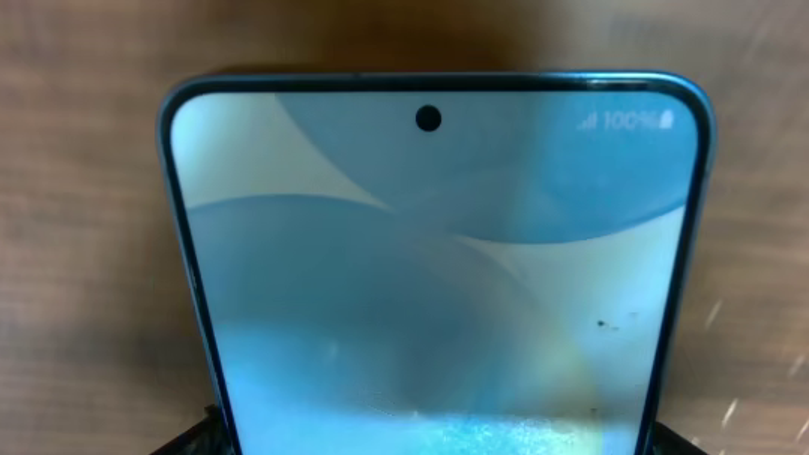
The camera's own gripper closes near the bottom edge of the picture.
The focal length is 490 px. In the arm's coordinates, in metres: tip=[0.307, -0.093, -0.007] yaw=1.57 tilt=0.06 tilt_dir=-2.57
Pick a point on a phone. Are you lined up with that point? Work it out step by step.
Phone: pixel (437, 219)
Going straight down, the gripper lands at: (439, 443)
Gap right in the picture: about 0.000 m
Gap up in the picture: about 0.049 m
Picture right, in the arm's axes = (cos(yaw), sin(yaw)) = (cos(1.57), sin(1.57)) = (0.001, 1.000)
Picture up, in the arm's axes = (-sin(yaw), cos(yaw)) = (-1.000, 0.001)
Move = gap right * picture right + gap up * picture up = 0.000 * (0.001, 1.000) + 0.049 * (-1.000, 0.001) = (-0.049, 0.000) m
Target = tip + move = (0.307, -0.093) + (-0.049, 0.000) = (0.258, -0.093) m
Distance to move = sqrt((-0.049)^2 + 0.000^2) = 0.049 m
Lined up (within 0.02 m)? 0.049 >= 0.02, so no
